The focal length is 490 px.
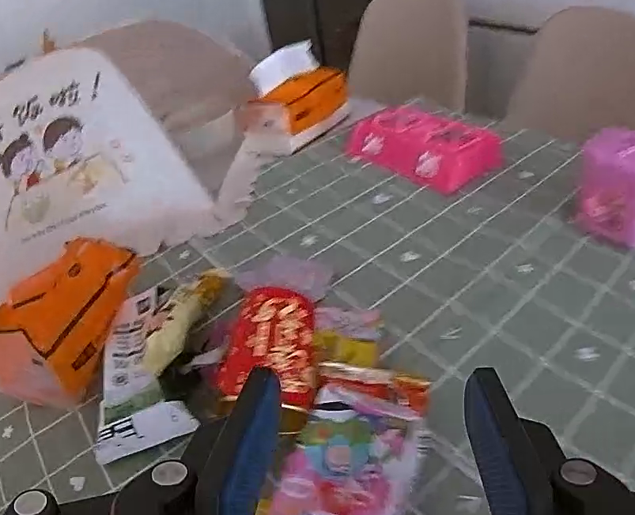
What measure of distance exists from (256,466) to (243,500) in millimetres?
11

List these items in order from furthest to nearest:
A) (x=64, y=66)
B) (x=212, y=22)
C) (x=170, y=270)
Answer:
(x=212, y=22) > (x=64, y=66) > (x=170, y=270)

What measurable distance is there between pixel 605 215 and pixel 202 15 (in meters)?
2.02

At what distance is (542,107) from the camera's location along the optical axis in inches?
35.27

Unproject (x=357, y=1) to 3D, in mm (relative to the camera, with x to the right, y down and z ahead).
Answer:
(123, -921, 1574)

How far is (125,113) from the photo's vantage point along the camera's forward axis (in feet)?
1.72

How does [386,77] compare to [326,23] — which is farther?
[326,23]

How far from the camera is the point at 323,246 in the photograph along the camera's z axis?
477 mm

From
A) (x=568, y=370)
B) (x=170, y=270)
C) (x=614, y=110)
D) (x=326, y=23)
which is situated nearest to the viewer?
(x=568, y=370)

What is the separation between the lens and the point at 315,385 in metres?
0.29

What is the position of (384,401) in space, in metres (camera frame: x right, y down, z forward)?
(0.038, 0.083, 0.271)

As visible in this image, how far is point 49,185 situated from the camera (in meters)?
0.51

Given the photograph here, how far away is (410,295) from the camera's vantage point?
0.40 meters

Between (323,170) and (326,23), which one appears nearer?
(323,170)

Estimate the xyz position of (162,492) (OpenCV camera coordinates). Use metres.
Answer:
(-0.028, 0.041, 0.076)

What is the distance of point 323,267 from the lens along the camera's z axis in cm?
44.7

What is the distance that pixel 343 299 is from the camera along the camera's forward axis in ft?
1.35

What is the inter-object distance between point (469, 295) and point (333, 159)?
301mm

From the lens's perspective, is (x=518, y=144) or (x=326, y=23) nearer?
(x=518, y=144)

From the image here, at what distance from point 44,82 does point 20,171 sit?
12.1 cm

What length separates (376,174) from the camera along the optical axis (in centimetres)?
56.7

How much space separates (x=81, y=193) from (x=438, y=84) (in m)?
0.92

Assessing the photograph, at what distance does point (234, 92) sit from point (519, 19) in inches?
33.39
